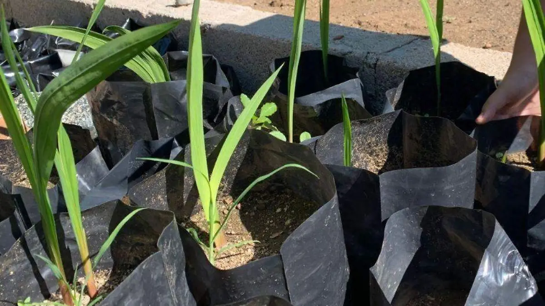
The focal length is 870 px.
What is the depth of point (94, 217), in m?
0.82
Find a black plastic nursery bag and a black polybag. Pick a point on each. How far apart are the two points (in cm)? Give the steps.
Black plastic nursery bag: at (153, 106), depth ≈ 101.5 cm
Black polybag: at (298, 253), depth ≈ 76.6 cm
Difference across the image ≈ 21.6 cm
Depth difference = 101.5 − 76.6 = 24.9 cm
Distance = √(difference across the image² + depth difference²) = √(21.6² + 24.9²) = 33.0 cm
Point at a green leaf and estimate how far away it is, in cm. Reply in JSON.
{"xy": [83, 84], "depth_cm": 59.7}
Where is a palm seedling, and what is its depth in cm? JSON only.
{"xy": [346, 134], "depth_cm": 82.6}
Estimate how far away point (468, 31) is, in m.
1.25
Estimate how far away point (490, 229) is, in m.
0.77
